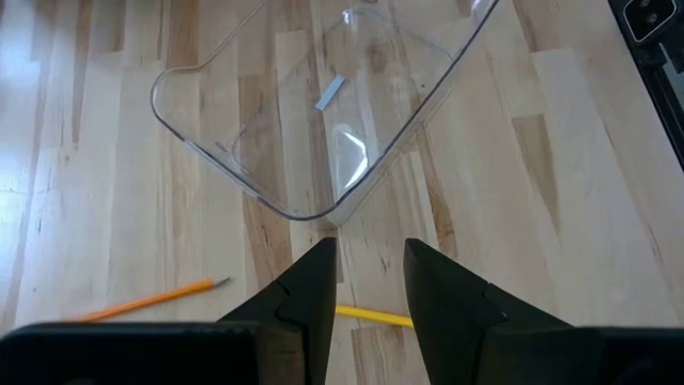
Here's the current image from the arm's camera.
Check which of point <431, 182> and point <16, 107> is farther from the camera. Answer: point <16, 107>
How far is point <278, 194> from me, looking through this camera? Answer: around 33.8 cm
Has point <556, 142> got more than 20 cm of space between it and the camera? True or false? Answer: true
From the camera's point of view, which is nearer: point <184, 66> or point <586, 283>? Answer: point <586, 283>
